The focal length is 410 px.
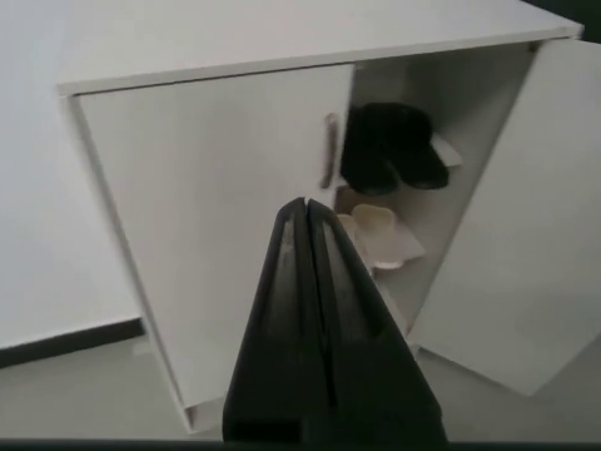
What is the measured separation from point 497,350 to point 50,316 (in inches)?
37.17

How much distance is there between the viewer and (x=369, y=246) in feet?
2.604

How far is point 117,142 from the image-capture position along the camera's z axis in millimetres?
355

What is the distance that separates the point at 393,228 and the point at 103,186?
0.593 m

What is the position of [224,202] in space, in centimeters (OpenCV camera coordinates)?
(-8.5, -2.6, 44.9)

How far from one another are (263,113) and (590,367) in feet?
3.760

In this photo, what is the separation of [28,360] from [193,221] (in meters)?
0.805

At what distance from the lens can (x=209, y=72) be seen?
34.5 centimetres

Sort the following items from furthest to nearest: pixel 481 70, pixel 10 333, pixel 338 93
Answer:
pixel 10 333 → pixel 481 70 → pixel 338 93

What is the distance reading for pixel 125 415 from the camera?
898mm

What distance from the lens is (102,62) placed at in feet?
1.098

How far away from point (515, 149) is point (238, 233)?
0.381 m

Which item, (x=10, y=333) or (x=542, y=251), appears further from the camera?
(x=10, y=333)

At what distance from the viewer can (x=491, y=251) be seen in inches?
26.51

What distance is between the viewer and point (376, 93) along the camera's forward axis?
2.580 ft

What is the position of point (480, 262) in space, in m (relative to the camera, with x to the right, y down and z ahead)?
(0.295, 0.061, 0.697)

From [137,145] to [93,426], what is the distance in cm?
79.5

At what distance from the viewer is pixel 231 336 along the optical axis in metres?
0.640

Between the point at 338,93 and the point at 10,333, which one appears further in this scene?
the point at 10,333

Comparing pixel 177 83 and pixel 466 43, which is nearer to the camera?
pixel 177 83

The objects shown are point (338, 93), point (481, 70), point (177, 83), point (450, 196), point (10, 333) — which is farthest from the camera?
point (10, 333)

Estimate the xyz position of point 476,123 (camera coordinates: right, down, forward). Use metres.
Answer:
(0.255, -0.149, 0.618)

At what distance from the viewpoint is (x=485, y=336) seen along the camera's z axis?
791 millimetres
